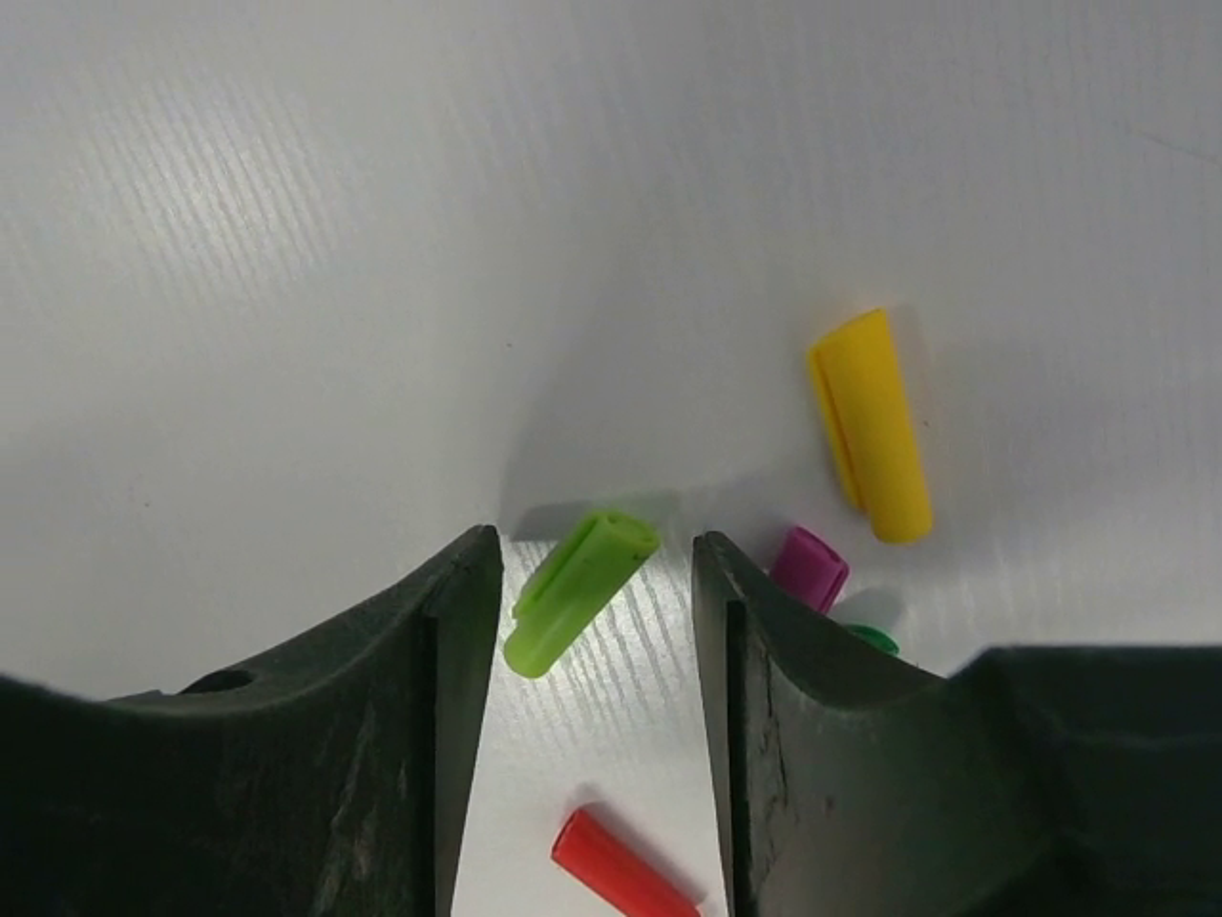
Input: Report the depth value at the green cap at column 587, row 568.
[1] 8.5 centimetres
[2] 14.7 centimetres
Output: 2
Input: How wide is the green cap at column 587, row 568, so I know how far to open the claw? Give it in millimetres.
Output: 15 millimetres.
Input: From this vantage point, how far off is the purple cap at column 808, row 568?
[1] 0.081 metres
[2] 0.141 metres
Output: 2
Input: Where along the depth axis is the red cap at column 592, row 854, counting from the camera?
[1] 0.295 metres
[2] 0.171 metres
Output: 2
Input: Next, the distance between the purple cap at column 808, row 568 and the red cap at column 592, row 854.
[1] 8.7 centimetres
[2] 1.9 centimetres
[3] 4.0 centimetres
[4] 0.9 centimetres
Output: 1
